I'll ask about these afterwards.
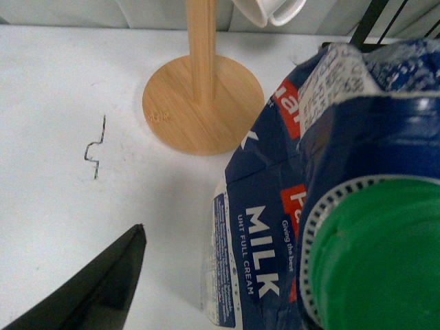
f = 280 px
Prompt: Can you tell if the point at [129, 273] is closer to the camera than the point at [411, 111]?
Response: no

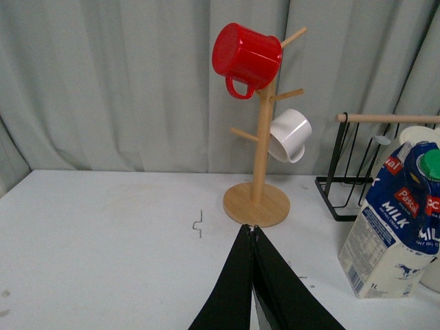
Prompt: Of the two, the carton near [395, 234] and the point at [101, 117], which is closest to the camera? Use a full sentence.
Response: Depth-wise, of the carton near [395, 234] and the point at [101, 117], the nearer is the carton near [395, 234].

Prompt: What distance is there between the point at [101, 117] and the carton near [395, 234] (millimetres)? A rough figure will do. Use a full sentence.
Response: A string stretched from the point at [101, 117] to the carton near [395, 234] would measure 510 millimeters.

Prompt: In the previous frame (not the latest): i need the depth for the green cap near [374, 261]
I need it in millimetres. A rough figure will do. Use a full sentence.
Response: Along the camera's viewing axis, the green cap near [374, 261] is 38 millimeters out.

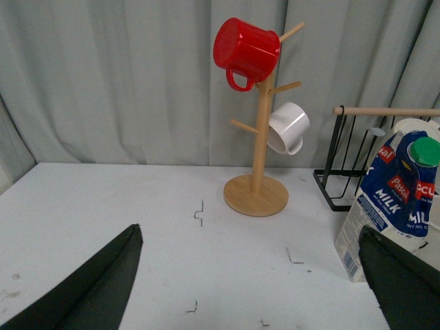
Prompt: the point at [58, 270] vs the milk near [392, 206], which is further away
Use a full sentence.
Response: Out of the point at [58, 270] and the milk near [392, 206], the one further from the camera is the point at [58, 270].

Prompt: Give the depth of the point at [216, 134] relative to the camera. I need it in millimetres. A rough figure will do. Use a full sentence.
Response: From the lens, the point at [216, 134] is about 574 millimeters away.

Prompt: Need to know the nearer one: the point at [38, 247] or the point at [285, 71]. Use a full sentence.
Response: Between the point at [38, 247] and the point at [285, 71], the lens is nearest to the point at [38, 247].

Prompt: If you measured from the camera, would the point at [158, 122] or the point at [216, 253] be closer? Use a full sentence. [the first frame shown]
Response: Depth-wise, of the point at [158, 122] and the point at [216, 253], the nearer is the point at [216, 253].

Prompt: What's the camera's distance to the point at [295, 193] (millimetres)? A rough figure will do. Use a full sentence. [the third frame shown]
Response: The range from the camera to the point at [295, 193] is 559 millimeters.

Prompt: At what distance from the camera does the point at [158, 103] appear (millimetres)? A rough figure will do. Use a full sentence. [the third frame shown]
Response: The camera is separated from the point at [158, 103] by 530 millimeters.

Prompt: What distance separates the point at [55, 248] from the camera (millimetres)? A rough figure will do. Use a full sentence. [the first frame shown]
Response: Seen from the camera, the point at [55, 248] lies at a depth of 230 millimeters.

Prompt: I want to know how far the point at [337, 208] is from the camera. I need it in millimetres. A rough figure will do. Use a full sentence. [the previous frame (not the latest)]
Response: Measured from the camera, the point at [337, 208] is 520 millimeters away.

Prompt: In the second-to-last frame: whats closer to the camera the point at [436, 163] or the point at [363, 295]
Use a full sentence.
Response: Comparing the point at [436, 163] and the point at [363, 295], the smaller distance from the camera belongs to the point at [436, 163].

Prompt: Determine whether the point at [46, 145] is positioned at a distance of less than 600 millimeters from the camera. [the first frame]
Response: yes

